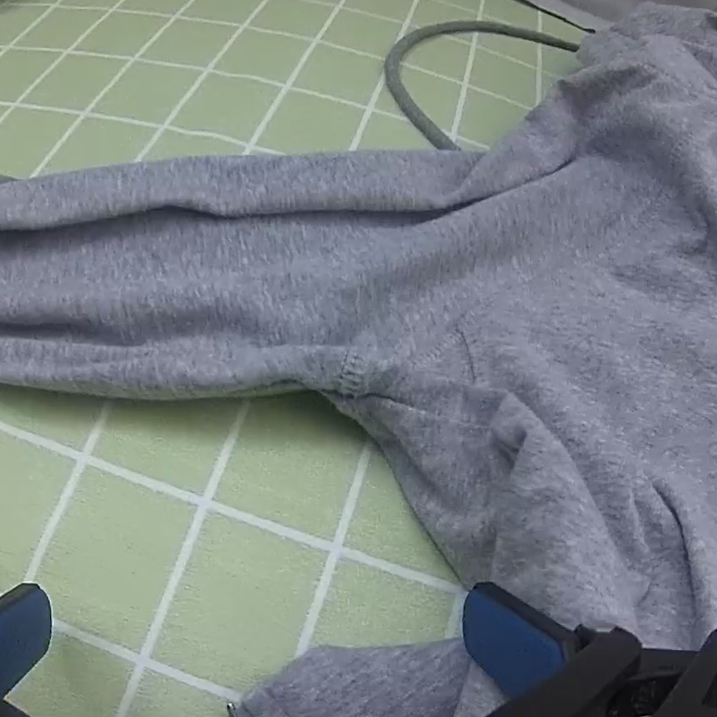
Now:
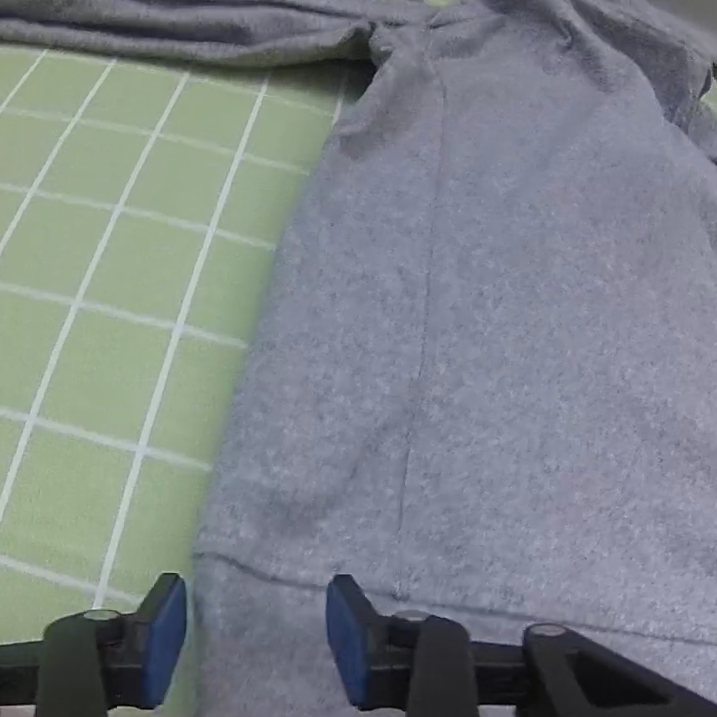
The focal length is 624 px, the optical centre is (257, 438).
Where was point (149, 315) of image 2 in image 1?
out of view
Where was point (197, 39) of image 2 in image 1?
[9, 329]
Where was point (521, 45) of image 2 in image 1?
[615, 257]
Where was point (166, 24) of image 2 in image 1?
out of view
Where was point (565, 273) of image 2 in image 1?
out of view
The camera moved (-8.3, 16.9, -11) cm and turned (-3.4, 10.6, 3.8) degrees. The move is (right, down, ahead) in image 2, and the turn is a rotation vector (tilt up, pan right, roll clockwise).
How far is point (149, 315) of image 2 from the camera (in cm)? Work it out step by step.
Match in image 1: out of view, so can't triangulate
Depth by eye ≈ 22.5 cm
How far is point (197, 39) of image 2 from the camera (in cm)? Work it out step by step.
Match in image 1: (9, 329)
Lens distortion: too large to triangulate
Depth by eye ≈ 27.5 cm
